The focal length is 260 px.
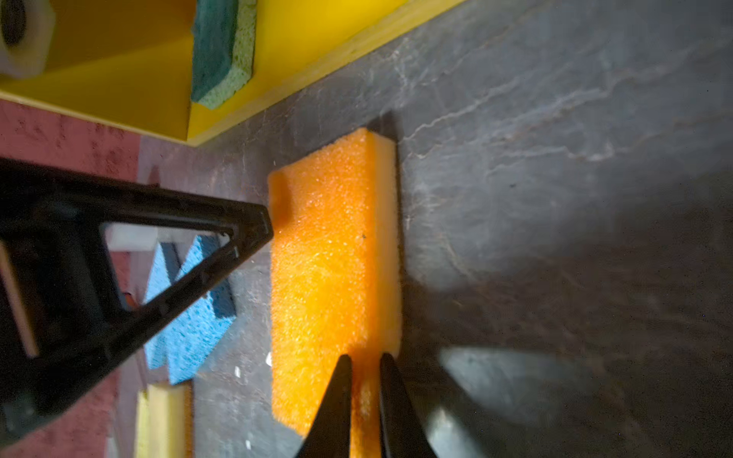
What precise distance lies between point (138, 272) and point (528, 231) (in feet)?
1.844

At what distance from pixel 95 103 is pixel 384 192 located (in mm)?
277

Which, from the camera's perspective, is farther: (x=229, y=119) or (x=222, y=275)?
(x=229, y=119)

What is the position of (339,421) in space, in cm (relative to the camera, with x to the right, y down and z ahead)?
(-0.5, 4.7, 6.5)

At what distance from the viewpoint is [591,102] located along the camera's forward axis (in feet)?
0.234

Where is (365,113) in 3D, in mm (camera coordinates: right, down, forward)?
(2, -50, 125)

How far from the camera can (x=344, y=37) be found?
0.407 ft

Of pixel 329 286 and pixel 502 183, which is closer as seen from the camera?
pixel 502 183

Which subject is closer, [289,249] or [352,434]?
[352,434]

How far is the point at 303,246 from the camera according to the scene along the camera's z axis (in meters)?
0.121

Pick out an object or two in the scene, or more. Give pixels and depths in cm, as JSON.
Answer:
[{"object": "green-topped sponge", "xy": [221, 52], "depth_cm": 17.2}]

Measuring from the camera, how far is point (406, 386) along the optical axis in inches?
4.01

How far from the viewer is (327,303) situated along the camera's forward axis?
0.107 m

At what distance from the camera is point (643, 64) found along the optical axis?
6.5cm

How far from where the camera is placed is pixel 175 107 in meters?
0.263

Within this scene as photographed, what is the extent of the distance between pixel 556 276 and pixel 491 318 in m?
0.022

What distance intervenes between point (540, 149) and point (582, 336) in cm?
5.1

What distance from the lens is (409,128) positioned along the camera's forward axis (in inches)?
4.27
